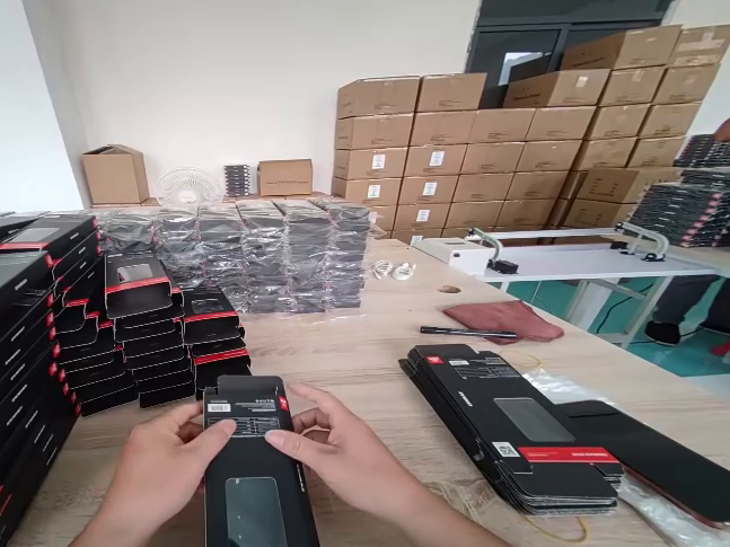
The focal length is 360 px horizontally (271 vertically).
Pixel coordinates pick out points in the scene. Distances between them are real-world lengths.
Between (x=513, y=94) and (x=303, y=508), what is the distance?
3.281 metres

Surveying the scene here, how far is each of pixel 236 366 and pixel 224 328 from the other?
0.069 metres

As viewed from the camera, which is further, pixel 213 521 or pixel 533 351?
pixel 533 351

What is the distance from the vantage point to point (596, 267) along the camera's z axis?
141.1 centimetres

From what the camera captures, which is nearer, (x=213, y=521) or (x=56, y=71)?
(x=213, y=521)

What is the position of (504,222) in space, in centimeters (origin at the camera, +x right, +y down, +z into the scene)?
(88.9, -47.4, 305.0)

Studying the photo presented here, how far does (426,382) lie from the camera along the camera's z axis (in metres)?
0.535

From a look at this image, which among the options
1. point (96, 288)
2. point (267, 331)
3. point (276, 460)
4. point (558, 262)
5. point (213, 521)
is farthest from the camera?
point (558, 262)

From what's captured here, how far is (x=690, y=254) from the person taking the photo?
146.8cm

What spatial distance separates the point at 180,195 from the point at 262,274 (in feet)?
3.690

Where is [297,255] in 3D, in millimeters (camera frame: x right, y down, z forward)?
(-123, -45, 661)

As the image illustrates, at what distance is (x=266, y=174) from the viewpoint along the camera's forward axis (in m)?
2.285

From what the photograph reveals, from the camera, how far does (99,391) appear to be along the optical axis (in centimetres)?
38.2

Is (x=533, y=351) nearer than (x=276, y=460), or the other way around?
(x=276, y=460)

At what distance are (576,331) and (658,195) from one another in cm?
98.2

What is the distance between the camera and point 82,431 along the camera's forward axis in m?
0.350

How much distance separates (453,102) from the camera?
7.618ft

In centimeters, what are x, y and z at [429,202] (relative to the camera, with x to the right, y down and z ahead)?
(36.7, -61.5, 266.5)

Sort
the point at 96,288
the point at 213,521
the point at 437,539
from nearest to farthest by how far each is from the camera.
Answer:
the point at 213,521 < the point at 437,539 < the point at 96,288

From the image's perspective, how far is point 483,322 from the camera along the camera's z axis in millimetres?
763

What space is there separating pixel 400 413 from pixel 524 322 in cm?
38.3

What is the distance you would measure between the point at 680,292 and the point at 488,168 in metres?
1.268

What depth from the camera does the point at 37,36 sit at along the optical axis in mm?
1305
